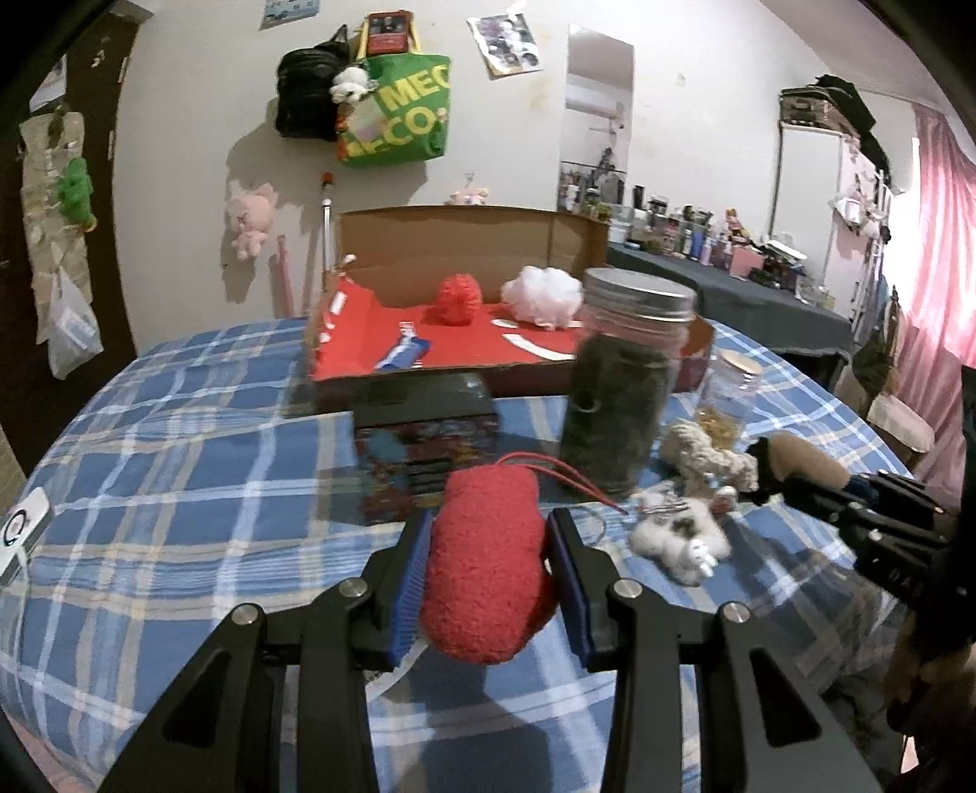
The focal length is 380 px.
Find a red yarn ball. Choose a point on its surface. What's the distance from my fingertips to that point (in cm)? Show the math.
Where the fingertips would meet: pixel (488, 520), depth ≈ 13.1 cm
Red yarn ball: pixel (459, 293), depth ≈ 40.2 cm
Ahead = object depth − fingertip depth = 40.2 − 13.1 = 27.1 cm
Right of the fingertips ≈ -3.3 cm
Down from the fingertips ≈ -18.1 cm
Straight-line distance = √(ahead² + right² + down²) = √(27.1² + (-3.3)² + (-18.1)²) = 32.8 cm
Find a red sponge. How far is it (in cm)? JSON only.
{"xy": [489, 596], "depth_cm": 9.2}
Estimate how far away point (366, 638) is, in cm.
6.6
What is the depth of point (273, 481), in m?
0.21
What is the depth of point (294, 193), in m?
0.96
